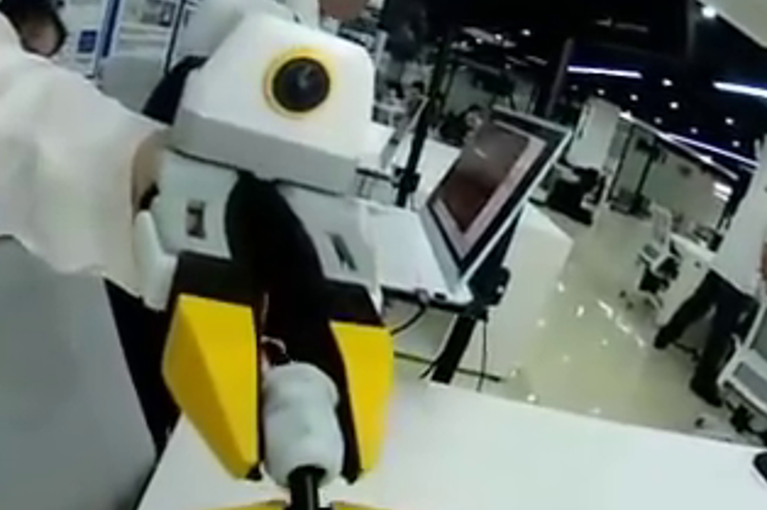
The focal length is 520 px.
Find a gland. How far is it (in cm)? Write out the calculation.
Position in the image: (296, 416)
Edge pixels: (262, 425), (340, 425)
Size in the image = 340 − 262 = 78 px
Real size ≈ 1.9 cm
Depth = focal length × real size ÷ size in the image = 520 × 1.9 ÷ 78 = 12.7 cm
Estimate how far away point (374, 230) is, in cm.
80.0
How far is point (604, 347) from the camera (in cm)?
299.4
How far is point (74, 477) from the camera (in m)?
0.351
